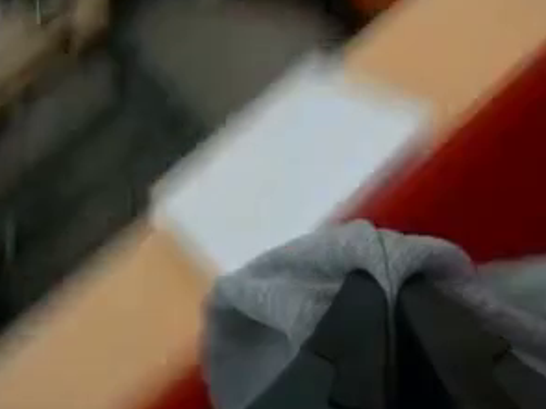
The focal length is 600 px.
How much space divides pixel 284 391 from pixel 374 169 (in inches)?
23.29

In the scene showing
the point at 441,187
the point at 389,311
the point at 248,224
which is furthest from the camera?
the point at 248,224

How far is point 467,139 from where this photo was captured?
356 millimetres

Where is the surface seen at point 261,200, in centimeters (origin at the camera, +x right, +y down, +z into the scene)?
(-1.0, -0.4, 70.0)

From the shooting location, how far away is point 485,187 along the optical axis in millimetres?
382

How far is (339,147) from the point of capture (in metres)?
0.698

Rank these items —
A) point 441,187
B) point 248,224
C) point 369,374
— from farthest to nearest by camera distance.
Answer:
point 248,224 → point 441,187 → point 369,374

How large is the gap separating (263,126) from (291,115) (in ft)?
0.139

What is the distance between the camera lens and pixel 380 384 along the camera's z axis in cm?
6.6

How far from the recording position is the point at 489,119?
1.179ft

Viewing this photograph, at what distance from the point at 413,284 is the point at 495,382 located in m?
0.034

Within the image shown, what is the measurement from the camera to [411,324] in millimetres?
83

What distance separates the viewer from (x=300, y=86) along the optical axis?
83.8cm

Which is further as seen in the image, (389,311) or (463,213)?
(463,213)

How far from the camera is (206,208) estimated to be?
745 mm

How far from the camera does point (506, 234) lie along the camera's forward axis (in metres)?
0.408

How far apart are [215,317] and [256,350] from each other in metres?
0.012

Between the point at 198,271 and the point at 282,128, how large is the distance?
221 millimetres

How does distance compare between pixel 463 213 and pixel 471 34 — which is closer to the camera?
pixel 463 213

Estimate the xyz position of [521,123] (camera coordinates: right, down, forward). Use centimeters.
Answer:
(16.2, -5.3, 37.3)

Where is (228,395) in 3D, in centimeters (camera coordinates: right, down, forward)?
(-0.9, 4.0, 12.9)

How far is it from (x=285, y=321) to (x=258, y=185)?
61.3 centimetres
